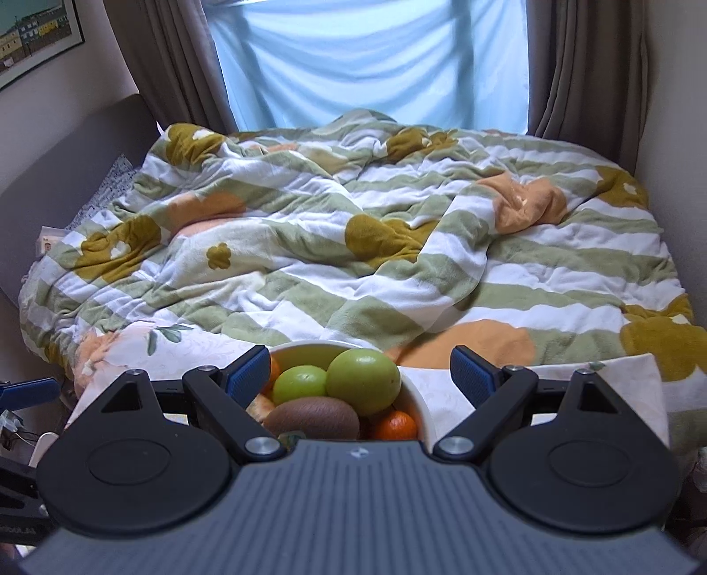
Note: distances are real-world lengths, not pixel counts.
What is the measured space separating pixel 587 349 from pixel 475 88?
1.095 meters

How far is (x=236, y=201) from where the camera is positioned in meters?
0.806

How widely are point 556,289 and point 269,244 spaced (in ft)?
1.909

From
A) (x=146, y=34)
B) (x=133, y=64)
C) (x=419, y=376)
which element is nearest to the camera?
(x=419, y=376)

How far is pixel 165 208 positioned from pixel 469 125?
1146 millimetres

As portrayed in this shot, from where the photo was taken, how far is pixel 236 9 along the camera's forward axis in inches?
39.31

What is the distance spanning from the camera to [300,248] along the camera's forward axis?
0.676 metres

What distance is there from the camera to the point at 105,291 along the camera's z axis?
71.3 centimetres

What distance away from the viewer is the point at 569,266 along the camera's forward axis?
1.814 ft

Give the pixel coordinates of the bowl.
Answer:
(418, 396)

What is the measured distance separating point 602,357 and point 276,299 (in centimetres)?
56.3

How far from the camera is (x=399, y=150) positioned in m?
0.924

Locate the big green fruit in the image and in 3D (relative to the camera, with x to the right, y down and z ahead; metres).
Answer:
[363, 383], at (0.004, 0.075, 0.215)

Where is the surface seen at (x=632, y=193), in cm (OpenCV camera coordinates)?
(74.8, -21.4, 64.4)

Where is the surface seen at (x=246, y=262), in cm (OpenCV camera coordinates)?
(-23.6, -2.0, 67.9)

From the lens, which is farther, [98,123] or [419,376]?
[98,123]

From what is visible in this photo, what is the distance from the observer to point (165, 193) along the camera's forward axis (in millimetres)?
913

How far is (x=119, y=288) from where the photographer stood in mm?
725

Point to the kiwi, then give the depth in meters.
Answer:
[314,416], 0.185 meters

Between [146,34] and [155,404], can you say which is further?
[146,34]
